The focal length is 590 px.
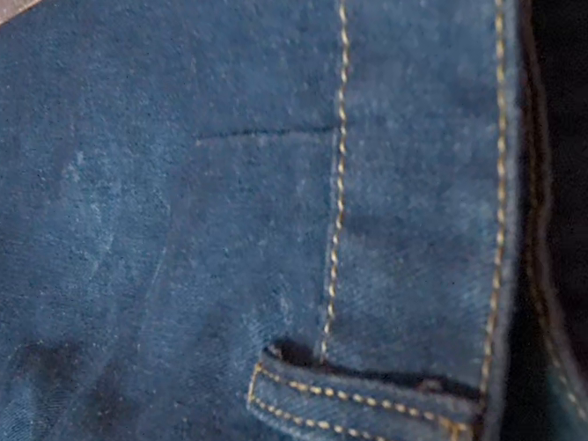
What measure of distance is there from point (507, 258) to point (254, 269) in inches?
2.77

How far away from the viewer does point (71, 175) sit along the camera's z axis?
0.247m

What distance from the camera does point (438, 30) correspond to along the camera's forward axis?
105 millimetres

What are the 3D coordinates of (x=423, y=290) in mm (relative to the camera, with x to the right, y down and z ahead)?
(24, 12, 106)

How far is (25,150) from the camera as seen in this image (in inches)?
10.96

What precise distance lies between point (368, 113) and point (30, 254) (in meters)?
0.203

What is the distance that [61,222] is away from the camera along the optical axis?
0.824 ft

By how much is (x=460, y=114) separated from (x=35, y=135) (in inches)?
8.62

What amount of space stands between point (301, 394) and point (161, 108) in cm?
11.6

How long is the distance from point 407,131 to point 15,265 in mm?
227

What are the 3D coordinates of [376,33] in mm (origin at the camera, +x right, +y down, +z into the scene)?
(16, -33, 113)

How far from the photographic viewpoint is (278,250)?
5.52 inches

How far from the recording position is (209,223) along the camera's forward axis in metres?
0.165

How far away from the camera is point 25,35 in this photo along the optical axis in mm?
287

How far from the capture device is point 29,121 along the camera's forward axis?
0.277 metres

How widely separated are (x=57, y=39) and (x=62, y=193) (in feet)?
0.204

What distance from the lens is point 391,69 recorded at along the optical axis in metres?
0.112

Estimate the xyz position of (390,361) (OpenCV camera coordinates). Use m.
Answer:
(0.018, 0.025, 0.108)
